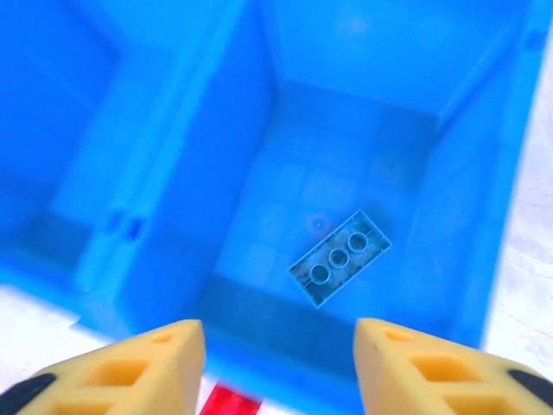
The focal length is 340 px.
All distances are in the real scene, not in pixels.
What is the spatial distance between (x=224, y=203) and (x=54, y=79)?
161 mm

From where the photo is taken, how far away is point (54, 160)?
0.894ft

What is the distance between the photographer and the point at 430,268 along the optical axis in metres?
0.173

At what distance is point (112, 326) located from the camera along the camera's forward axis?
165 mm

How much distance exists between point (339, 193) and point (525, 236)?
0.434ft

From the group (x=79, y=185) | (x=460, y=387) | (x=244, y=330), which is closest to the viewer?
(x=460, y=387)

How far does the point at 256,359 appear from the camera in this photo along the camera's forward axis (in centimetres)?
21.3

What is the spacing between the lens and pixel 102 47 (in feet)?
0.932

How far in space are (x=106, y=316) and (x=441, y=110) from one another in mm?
252

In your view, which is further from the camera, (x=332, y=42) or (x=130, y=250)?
(x=332, y=42)

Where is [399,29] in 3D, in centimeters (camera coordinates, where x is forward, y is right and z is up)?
(19.5, 7.4, 10.4)

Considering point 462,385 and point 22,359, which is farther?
point 22,359

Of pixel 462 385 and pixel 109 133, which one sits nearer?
pixel 462 385

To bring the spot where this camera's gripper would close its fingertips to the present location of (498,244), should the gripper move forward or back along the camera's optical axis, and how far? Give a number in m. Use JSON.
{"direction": "forward", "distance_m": 0.038}

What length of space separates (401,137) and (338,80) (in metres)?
0.065

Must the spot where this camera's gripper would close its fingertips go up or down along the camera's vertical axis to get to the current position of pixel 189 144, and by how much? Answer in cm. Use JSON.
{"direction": "up", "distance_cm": 6.6}

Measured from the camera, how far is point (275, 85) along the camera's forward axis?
26.0 centimetres

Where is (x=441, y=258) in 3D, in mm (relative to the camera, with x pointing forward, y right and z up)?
(162, 81, -24)

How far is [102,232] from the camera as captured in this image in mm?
152

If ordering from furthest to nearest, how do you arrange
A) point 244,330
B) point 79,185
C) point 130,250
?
point 79,185 > point 244,330 > point 130,250

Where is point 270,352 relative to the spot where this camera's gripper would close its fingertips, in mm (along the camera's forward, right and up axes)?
(141, -3, -64)

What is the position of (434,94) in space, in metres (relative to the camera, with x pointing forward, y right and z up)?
(0.236, 0.113, 0.080)

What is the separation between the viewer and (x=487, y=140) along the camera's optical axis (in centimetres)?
15.4

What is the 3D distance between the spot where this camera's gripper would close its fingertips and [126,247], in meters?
0.088

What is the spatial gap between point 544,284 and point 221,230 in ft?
0.732

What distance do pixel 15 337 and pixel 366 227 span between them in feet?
0.915

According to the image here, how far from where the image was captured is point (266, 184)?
0.859 ft
